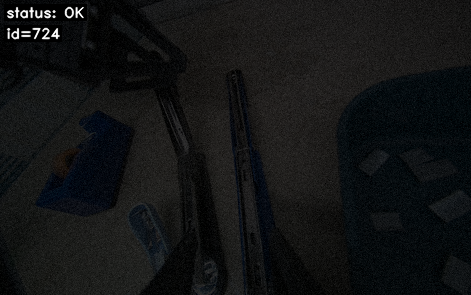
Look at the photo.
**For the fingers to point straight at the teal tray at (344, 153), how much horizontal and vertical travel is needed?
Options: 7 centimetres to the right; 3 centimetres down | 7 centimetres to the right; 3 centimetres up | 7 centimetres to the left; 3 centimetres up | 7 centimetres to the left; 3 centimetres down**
7 centimetres to the right; 3 centimetres up

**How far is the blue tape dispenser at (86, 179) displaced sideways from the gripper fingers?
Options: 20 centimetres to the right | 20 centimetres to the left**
20 centimetres to the left

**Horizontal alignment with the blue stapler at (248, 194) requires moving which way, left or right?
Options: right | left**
right

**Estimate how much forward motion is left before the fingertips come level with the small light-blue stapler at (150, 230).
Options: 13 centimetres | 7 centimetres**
7 centimetres

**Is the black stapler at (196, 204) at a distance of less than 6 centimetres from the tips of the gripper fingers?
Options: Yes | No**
No

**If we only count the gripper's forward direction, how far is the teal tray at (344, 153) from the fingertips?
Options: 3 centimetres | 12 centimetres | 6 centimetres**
3 centimetres

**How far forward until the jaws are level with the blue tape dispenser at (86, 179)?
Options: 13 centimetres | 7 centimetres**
13 centimetres

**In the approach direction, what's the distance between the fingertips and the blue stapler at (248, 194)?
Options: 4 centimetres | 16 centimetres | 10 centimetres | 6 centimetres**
6 centimetres

